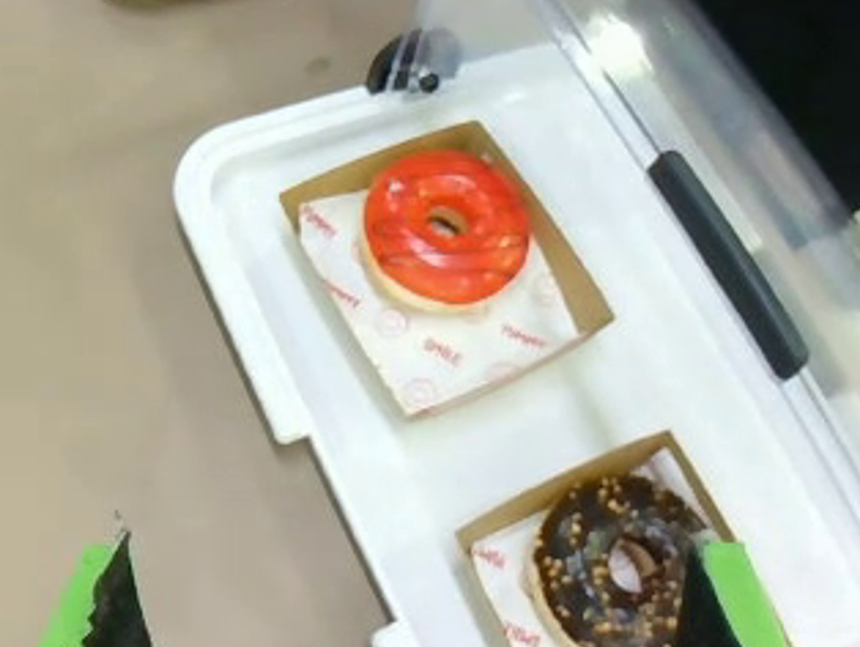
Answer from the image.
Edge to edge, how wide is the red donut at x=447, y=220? Around 9 centimetres.
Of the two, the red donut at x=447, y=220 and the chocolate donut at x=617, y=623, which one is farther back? The red donut.
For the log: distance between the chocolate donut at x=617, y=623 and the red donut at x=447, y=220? Around 22 centimetres.
